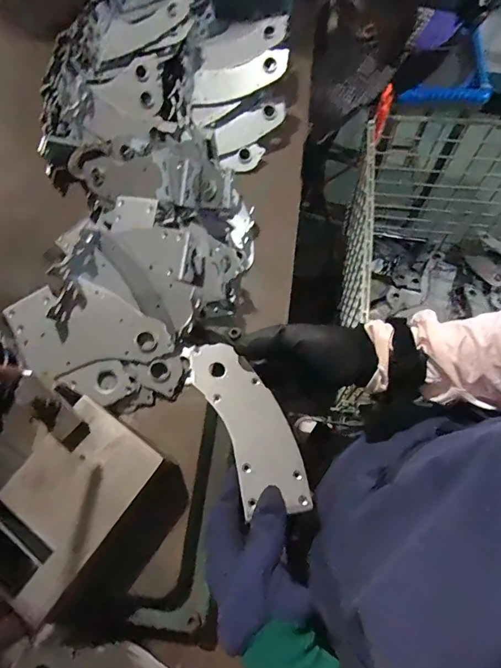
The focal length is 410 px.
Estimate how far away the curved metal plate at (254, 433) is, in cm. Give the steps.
Edge pixels: (219, 343), (289, 514)
True size ≈ 17.5 cm
Apparent size = √((289 − 219)² + (514 − 343)²) = 185 px
Depth = focal length × true size ÷ apparent size = 410 × 17.5 ÷ 185 = 38.8 cm
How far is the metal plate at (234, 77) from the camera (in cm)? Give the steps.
Edge pixels: (192, 92), (287, 65)
True size ≈ 17.3 cm
Apparent size = √((287 − 192)² + (92 − 65)²) = 99 px
Depth = focal length × true size ÷ apparent size = 410 × 17.3 ÷ 99 = 71.6 cm
